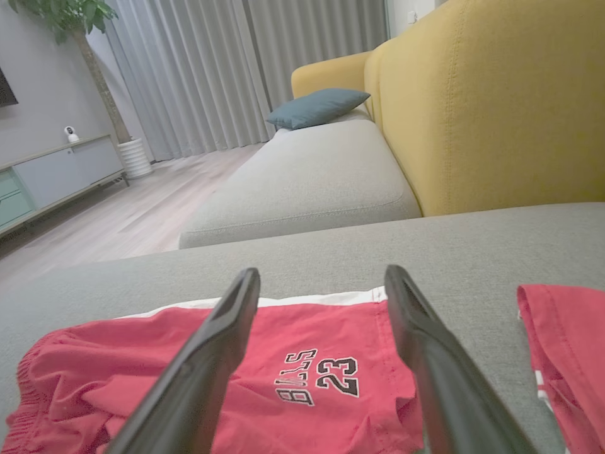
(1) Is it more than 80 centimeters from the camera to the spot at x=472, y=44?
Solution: No.
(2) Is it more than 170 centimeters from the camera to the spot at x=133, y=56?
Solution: Yes.
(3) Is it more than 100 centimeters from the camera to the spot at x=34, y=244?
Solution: Yes.
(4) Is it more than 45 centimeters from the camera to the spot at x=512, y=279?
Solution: No.
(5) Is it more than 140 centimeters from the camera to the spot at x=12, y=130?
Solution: Yes.
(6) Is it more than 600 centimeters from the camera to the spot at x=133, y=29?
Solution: No.
